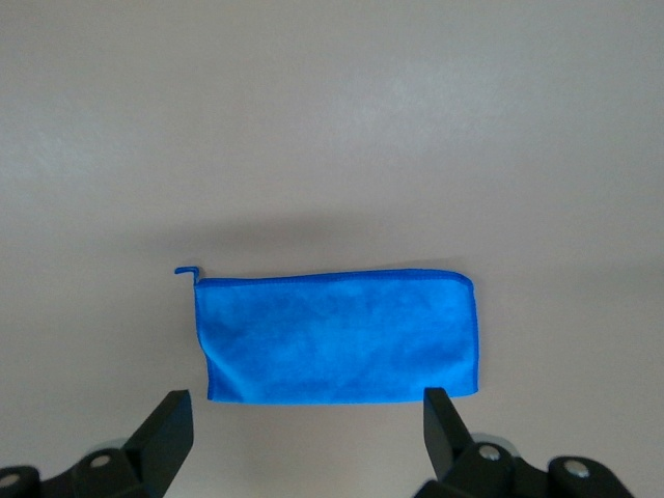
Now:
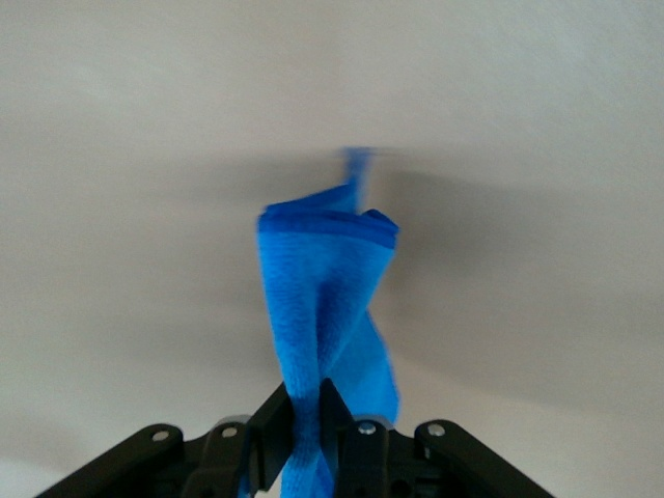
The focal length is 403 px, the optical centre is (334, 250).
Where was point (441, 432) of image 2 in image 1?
on the gripper
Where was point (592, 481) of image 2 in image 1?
[400, 446]
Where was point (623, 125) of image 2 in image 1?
[364, 221]
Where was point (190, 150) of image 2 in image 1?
[100, 250]
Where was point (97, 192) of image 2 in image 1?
[24, 285]
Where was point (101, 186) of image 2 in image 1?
[28, 280]
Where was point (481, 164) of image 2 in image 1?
[293, 248]
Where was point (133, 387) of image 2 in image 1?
[54, 443]
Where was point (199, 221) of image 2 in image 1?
[110, 299]
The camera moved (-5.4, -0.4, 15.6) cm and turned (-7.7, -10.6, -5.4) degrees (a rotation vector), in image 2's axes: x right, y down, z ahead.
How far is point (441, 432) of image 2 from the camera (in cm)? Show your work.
Match in image 1: it moves with the camera, so can't triangulate
Depth ≈ 10.8 cm
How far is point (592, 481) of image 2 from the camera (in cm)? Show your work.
Match in image 1: (400, 446)
Lens distortion: small
With the camera's turn undone = (400, 446) rotated by (7.7, 10.6, 5.4) degrees = (457, 398)
Disparity in x = 457 - 592 = -135 px
Pixels from centre = 457 - 334 = 123 px
Depth = (focal length × move right - pixels from centre × move ahead) / disparity = (403 × (-5.4) - 123 × 15.6) / (-135) = (-2176.2 - 1918.8) / (-135) = -4095 / (-135) = 30.3 cm
